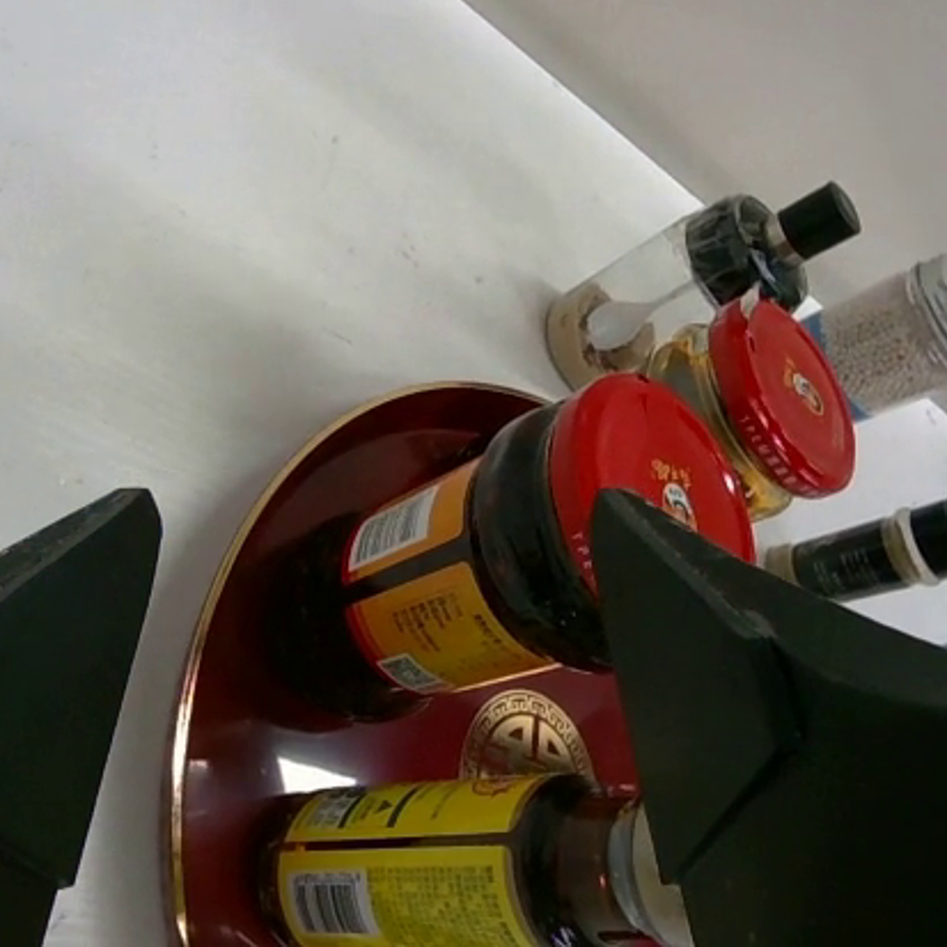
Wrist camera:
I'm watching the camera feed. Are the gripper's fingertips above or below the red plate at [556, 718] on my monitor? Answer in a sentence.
In the 2D image, the gripper's fingertips are above the red plate at [556, 718].
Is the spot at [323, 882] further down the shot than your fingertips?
Yes.
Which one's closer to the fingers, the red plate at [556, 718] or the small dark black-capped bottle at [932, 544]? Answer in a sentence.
That's the red plate.
